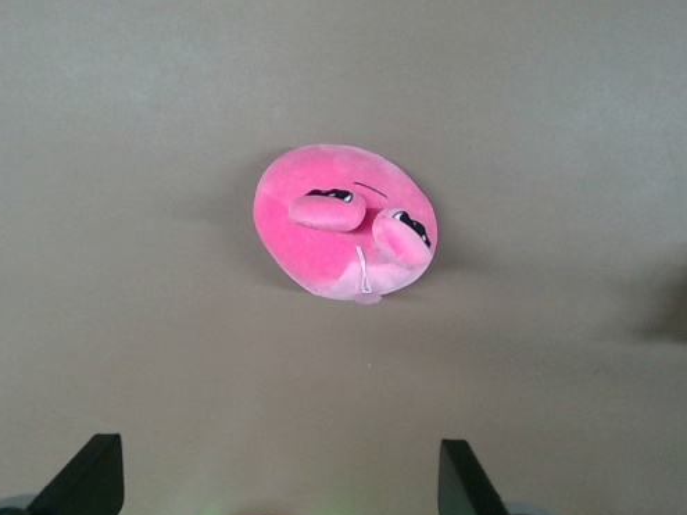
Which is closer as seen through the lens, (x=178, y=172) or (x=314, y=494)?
(x=178, y=172)

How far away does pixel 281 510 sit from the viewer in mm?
673

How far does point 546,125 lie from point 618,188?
106mm

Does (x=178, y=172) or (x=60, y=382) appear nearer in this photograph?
(x=178, y=172)

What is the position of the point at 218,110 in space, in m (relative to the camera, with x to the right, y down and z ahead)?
(-0.136, -0.159, 0.580)

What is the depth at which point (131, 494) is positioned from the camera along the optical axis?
2.196 ft

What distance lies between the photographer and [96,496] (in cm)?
13.0

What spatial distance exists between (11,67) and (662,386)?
82.2 centimetres

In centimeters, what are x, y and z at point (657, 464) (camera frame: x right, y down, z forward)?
(37.8, 25.0, 65.9)

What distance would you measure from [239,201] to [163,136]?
0.109m

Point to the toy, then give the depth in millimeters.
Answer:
(343, 222), 429 millimeters

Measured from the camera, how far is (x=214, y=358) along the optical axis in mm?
634

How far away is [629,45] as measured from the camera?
57.0 cm

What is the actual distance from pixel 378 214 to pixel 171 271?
284 millimetres

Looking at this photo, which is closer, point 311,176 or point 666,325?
point 311,176

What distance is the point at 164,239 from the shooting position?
607mm

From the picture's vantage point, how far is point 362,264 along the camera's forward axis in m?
0.482

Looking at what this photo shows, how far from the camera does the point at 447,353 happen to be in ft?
2.077
